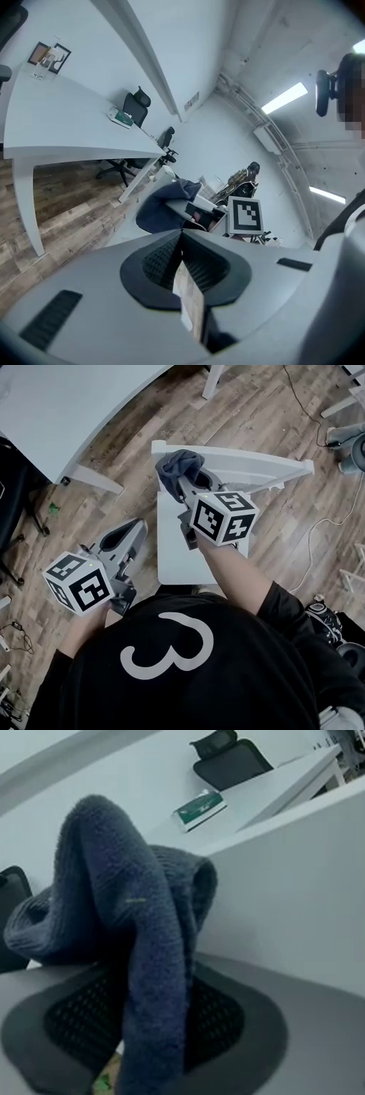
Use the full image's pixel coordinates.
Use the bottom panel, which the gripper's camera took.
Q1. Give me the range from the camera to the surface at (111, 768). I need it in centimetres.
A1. 106.1cm or so.

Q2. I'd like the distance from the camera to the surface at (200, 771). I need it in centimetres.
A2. Estimated at 105.7cm.

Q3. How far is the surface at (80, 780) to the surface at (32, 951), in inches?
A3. Around 51.4in, point to point.

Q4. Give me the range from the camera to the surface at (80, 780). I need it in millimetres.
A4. Close to 1016mm.

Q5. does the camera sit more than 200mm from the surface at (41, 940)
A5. Nope

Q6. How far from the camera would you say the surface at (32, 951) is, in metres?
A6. 0.086m or so.

